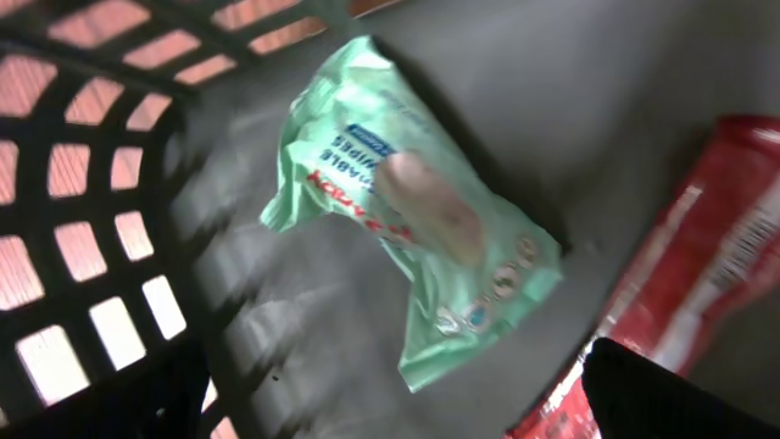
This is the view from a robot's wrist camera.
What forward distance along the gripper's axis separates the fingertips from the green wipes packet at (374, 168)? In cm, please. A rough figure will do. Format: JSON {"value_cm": 7}
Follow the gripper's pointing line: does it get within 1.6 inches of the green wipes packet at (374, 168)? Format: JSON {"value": true}
